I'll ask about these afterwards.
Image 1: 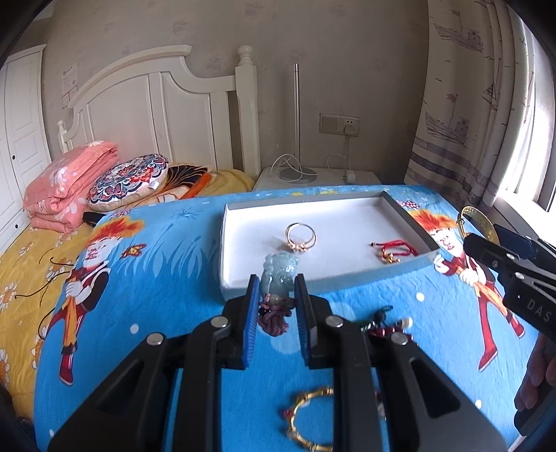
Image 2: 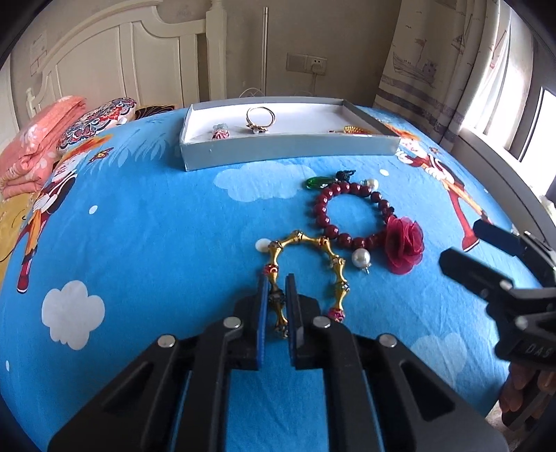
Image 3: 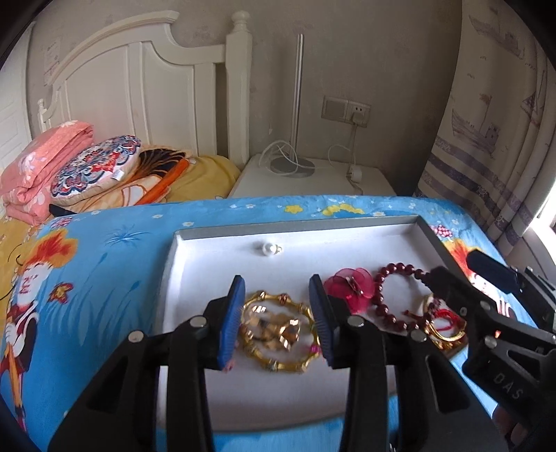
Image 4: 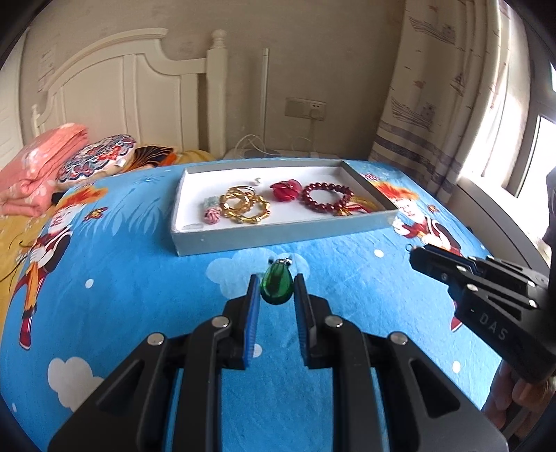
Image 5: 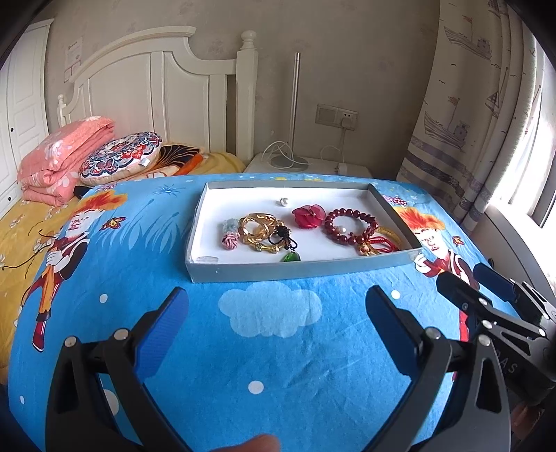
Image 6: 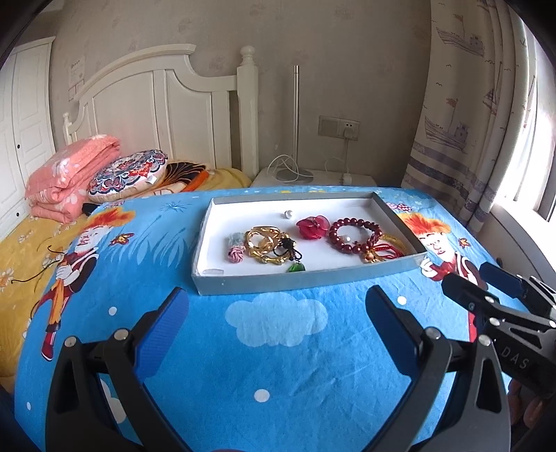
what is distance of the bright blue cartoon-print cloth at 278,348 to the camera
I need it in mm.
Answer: 173
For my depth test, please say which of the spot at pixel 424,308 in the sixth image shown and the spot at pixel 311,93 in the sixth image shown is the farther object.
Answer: spot at pixel 311,93 in the sixth image shown
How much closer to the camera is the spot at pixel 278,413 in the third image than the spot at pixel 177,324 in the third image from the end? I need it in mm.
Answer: 49
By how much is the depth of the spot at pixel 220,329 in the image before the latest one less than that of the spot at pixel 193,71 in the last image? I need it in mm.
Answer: 518
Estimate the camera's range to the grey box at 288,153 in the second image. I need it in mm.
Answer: 227
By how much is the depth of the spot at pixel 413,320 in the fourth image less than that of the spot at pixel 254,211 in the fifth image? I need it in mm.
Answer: 141
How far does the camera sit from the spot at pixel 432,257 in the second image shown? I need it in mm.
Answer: 154
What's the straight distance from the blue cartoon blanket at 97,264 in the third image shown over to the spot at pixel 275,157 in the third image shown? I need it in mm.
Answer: 657
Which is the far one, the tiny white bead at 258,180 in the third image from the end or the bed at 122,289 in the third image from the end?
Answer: tiny white bead
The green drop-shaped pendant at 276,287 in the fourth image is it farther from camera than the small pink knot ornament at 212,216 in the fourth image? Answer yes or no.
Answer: no
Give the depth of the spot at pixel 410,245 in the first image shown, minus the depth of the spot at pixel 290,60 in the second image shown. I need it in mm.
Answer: -431
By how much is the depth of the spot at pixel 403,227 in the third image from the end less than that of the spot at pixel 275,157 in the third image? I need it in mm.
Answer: 441
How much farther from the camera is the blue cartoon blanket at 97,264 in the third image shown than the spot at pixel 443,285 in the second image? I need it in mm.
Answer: 36
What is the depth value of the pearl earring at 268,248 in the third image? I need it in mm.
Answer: 204
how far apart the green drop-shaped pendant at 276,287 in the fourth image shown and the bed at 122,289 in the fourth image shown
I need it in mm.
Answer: 162
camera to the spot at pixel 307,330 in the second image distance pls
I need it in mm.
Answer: 76
